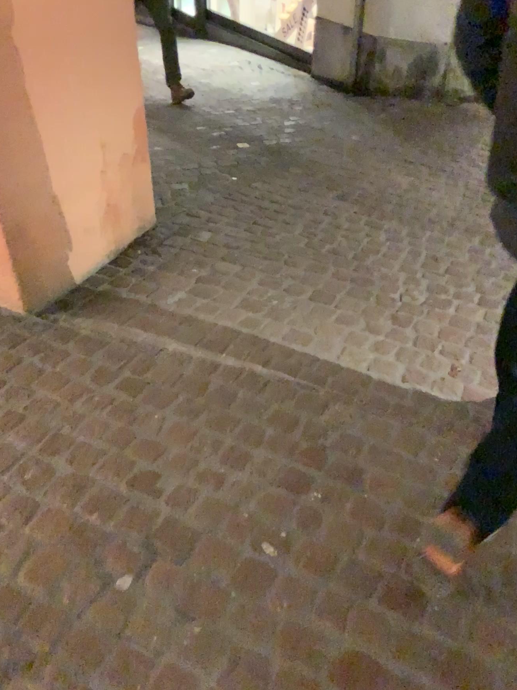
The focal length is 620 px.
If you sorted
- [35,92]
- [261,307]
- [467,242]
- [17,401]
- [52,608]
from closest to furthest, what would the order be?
[52,608], [17,401], [35,92], [261,307], [467,242]

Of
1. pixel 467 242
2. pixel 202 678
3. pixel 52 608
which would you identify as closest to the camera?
pixel 202 678

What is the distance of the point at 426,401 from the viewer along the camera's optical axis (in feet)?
6.71

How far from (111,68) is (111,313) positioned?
0.95 metres

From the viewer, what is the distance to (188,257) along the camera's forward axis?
277 cm

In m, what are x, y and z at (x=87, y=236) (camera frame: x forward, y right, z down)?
(2.51, -0.69, -0.44)

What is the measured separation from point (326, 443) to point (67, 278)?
1.25 meters

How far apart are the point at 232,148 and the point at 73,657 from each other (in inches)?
133

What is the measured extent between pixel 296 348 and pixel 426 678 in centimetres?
118

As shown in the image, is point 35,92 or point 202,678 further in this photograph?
point 35,92

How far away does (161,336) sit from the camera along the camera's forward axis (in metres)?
2.25

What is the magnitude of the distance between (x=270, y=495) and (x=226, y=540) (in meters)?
0.19

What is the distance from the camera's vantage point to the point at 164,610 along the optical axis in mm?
1378

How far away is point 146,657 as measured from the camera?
4.25 ft

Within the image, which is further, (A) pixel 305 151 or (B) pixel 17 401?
(A) pixel 305 151

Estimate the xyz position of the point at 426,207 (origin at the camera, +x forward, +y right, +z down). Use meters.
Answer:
(3.37, 0.91, -0.74)

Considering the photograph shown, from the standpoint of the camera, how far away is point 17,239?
2142 mm

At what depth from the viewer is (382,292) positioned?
8.57 ft

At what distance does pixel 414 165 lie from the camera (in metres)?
3.90

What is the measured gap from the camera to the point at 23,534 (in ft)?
4.98

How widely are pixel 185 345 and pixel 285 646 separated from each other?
114 cm

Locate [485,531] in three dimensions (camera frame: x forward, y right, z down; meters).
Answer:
(1.29, 0.47, 0.39)

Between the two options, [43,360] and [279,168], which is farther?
[279,168]
